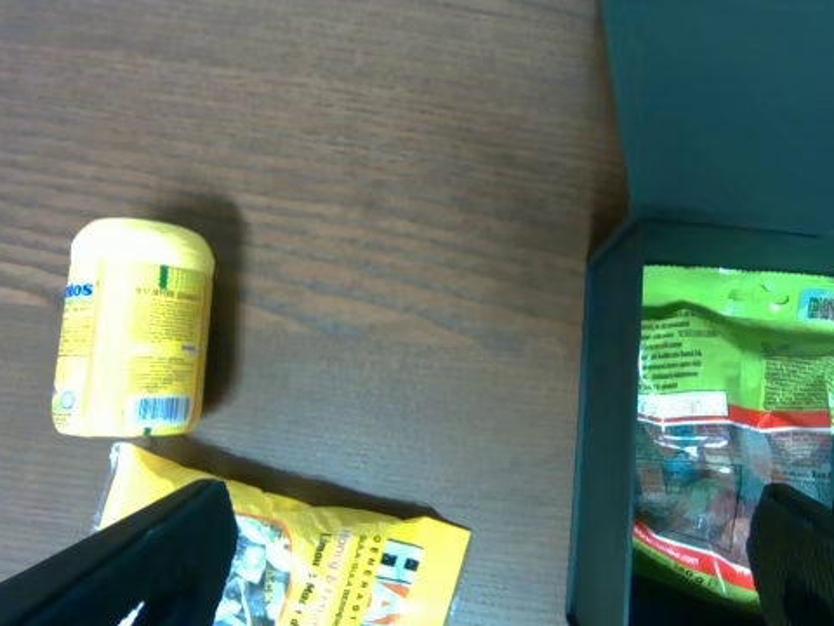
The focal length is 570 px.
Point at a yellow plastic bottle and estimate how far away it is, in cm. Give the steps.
Location: (129, 372)
Opposite edges: (124, 434), (144, 221)
Apparent size = √((144 − 124)² + (434 − 221)²) = 214 px
True size ≈ 9.0 cm
Depth = focal length × true size / apparent size = 570 × 9.0 / 214 = 24.0 cm
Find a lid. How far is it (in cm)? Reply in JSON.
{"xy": [814, 124], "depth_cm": 26.4}
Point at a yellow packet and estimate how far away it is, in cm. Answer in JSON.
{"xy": [334, 566], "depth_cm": 25.0}
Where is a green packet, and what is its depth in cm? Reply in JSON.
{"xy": [763, 339], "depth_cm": 26.3}
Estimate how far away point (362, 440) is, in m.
0.286
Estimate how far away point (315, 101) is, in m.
0.310
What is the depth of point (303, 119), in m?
0.308
